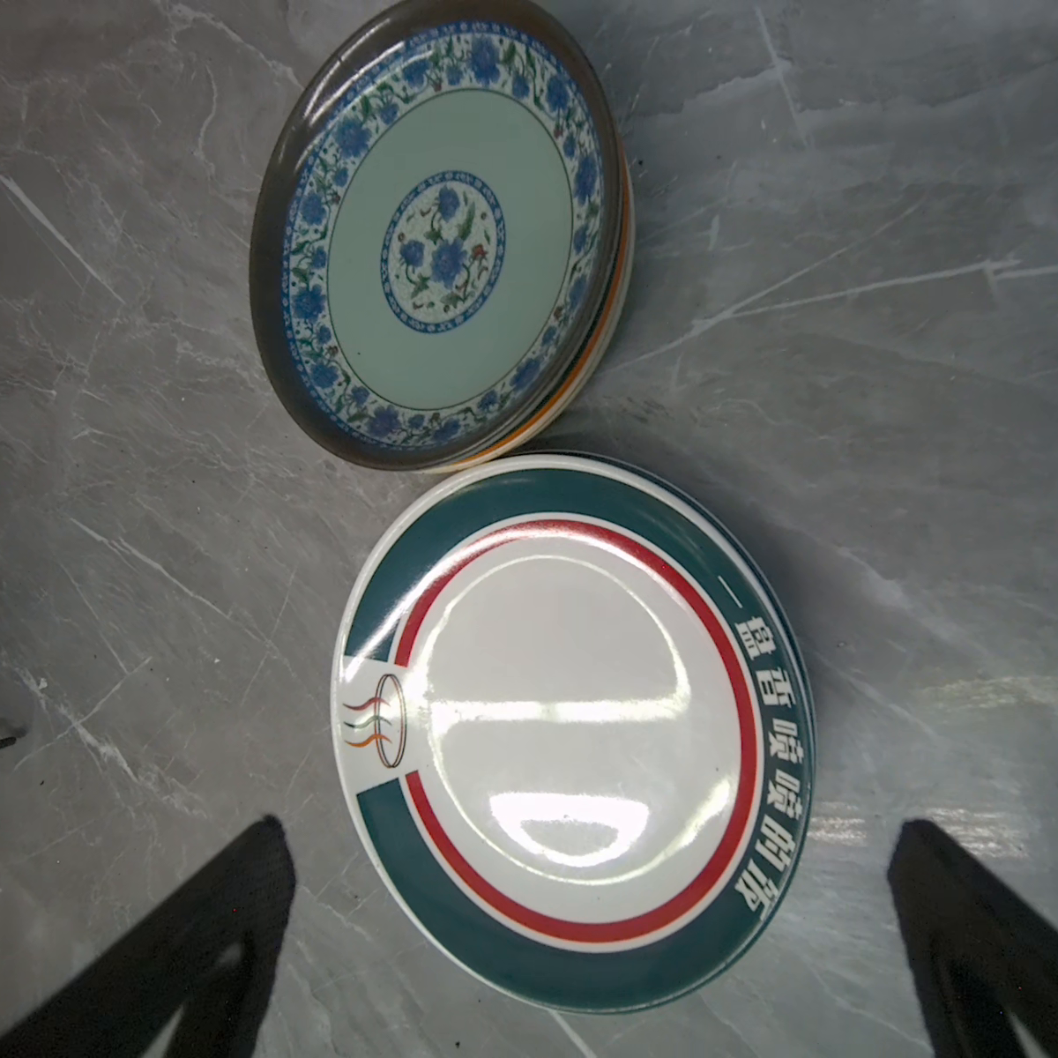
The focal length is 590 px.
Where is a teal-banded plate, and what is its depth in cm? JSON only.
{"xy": [576, 707], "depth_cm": 20.2}
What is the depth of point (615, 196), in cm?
17.2
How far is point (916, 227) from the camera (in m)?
0.19
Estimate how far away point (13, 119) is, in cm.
33.8
